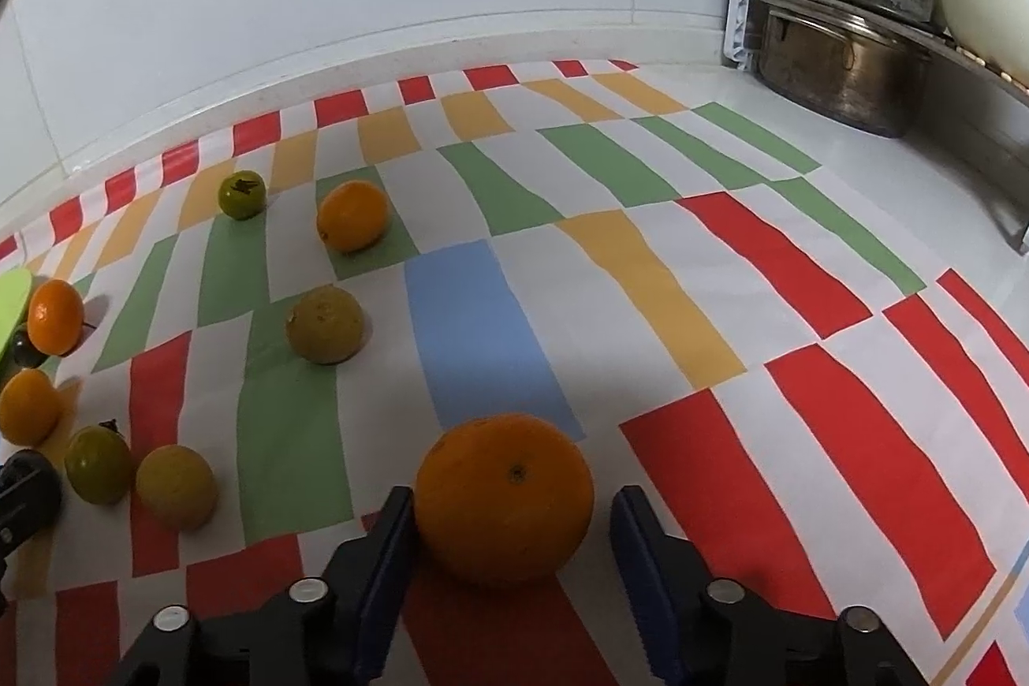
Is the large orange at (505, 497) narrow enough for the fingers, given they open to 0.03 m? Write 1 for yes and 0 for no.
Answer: 0
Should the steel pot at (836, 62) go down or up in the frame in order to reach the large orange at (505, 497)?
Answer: down
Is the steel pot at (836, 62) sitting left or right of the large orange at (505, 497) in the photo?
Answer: right
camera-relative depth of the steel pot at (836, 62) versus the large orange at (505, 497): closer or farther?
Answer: farther
